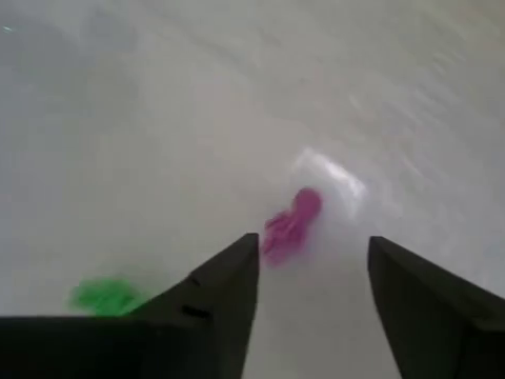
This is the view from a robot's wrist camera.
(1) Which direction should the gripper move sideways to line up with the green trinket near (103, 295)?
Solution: left
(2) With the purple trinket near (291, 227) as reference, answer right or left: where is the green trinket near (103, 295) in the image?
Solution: left
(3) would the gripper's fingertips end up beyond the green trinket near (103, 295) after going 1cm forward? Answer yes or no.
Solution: no
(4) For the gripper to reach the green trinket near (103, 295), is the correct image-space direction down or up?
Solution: down
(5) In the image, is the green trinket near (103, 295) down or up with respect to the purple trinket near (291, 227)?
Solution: down
